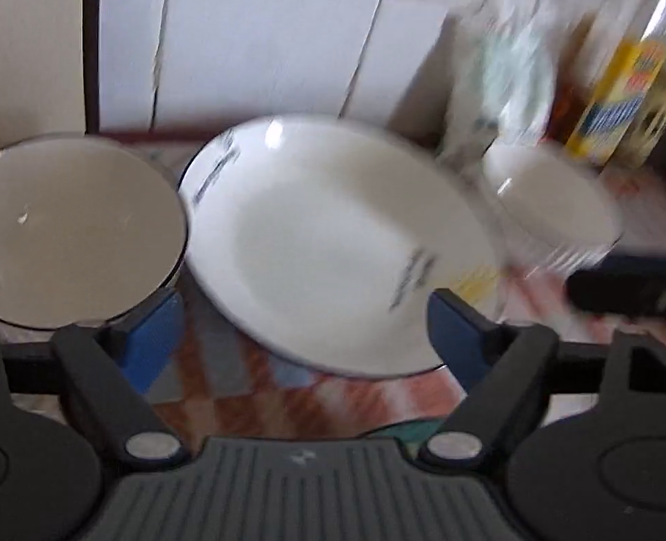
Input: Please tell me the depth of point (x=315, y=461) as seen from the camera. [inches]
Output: 2.5 in.
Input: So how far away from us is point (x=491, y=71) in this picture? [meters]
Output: It's about 0.375 m away.
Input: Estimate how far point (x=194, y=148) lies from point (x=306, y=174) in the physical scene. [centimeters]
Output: Roughly 8.1 cm in a straight line.
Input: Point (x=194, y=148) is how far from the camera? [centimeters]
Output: 34.5 cm or so.
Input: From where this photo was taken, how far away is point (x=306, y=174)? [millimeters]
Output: Approximately 347 mm.
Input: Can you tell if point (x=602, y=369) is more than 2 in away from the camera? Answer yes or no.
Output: yes
